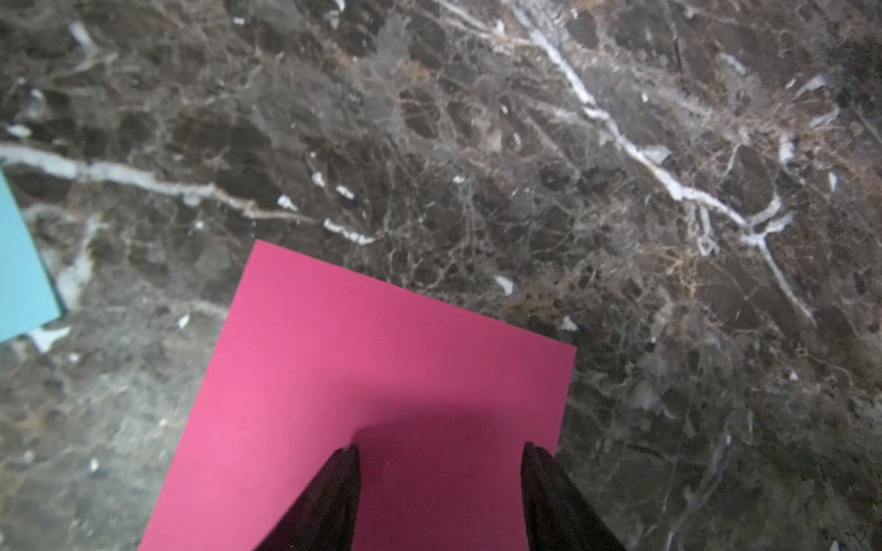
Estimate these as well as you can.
1. Which way, and how far, should the hand shift sideways to be centered on the paper @ [344, 360]?
A: left by 3 centimeters B: right by 3 centimeters
A
2. The paper @ [344, 360]: does the gripper go up or down in its camera picture to point straight at it?
A: up B: down
A
